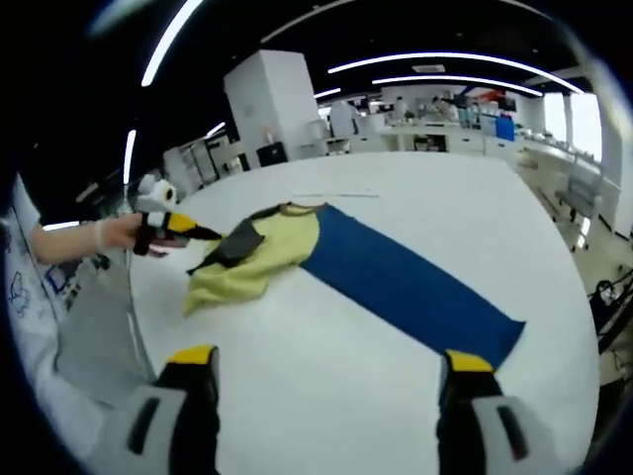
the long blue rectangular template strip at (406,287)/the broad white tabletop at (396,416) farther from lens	the long blue rectangular template strip
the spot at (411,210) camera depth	40.4 cm
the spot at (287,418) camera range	14.7 cm
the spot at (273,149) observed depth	259.7 cm
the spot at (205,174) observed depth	548.9 cm
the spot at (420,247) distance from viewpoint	30.1 cm
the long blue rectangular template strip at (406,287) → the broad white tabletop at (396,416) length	15.6 cm
